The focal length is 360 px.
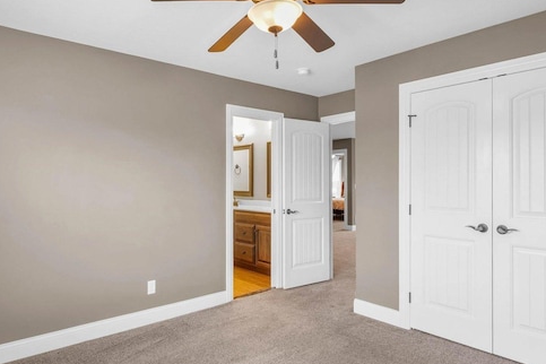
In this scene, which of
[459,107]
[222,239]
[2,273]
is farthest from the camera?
[222,239]

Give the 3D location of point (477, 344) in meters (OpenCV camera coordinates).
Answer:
(1.58, 1.25, 3.00)

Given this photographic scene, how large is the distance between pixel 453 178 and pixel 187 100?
100.0 inches

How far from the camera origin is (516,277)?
2.82 m

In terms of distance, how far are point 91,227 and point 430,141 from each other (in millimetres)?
2992

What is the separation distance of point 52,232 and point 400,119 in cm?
313

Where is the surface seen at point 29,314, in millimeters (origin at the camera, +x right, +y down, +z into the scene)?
(-1861, 1014, 2708)

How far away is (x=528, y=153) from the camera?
2742 millimetres

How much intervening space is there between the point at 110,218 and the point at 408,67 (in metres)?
2.99

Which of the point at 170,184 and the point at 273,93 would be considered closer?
the point at 170,184

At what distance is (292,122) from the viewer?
4.51m

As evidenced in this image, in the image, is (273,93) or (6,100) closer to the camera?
(6,100)

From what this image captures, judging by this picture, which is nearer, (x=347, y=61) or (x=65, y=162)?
(x=65, y=162)

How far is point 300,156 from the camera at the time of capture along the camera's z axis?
4.59 meters

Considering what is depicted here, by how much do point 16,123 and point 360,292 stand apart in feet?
11.1

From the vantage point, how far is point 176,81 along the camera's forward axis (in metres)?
3.55

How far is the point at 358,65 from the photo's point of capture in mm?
3676

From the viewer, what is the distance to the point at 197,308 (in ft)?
12.1

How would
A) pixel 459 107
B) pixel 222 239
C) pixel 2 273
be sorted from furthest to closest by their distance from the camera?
pixel 222 239 > pixel 459 107 > pixel 2 273

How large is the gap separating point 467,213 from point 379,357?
4.35 feet

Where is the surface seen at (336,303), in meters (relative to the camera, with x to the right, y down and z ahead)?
(0.67, 1.29, 4.01)

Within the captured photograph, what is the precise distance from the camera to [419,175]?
10.8 ft

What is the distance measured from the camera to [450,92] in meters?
3.11
